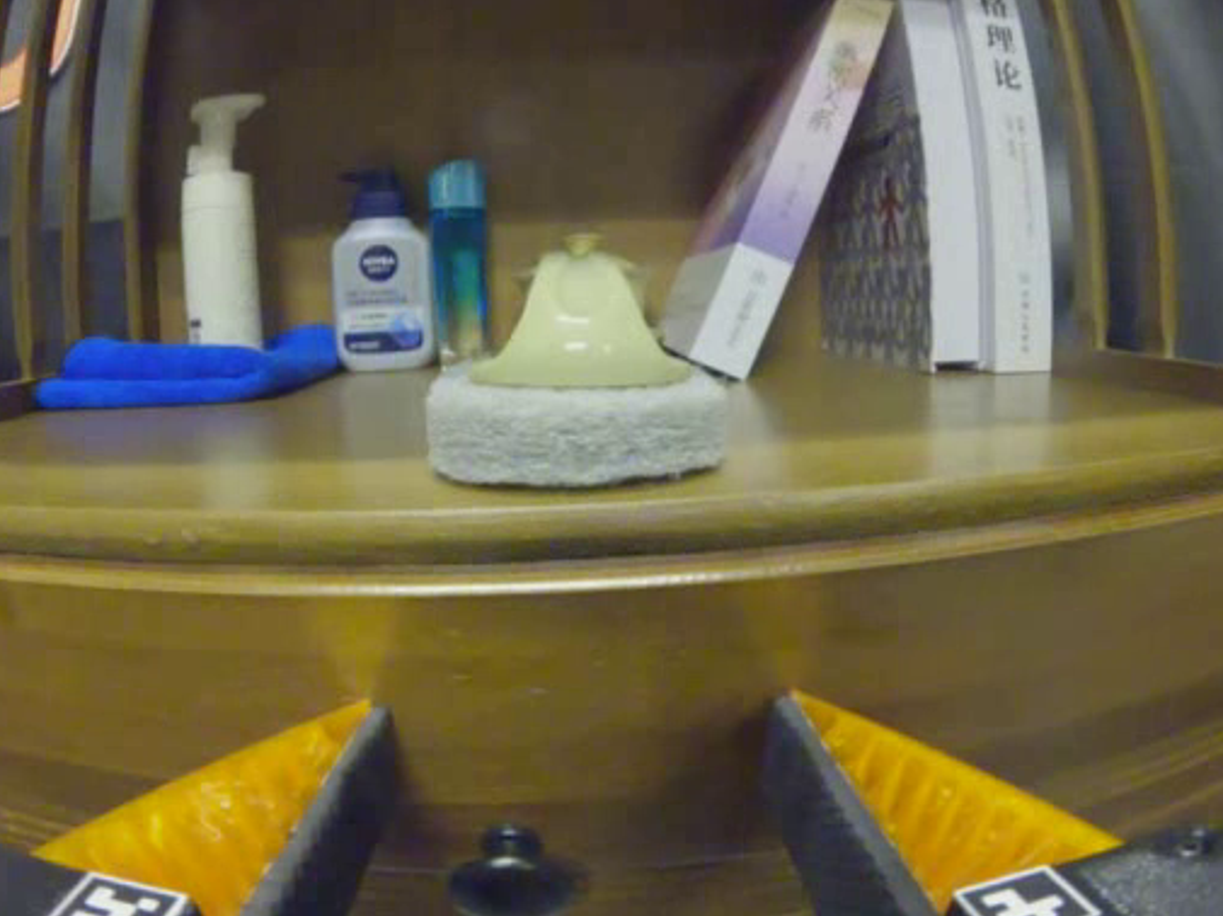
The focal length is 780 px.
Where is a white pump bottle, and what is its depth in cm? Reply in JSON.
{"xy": [221, 224], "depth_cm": 40.1}
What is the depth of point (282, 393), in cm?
36.7
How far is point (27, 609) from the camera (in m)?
0.134
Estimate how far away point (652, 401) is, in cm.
16.8
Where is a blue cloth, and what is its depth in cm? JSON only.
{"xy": [124, 376], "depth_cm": 34.6}
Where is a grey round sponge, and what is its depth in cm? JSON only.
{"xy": [521, 437], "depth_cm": 16.7}
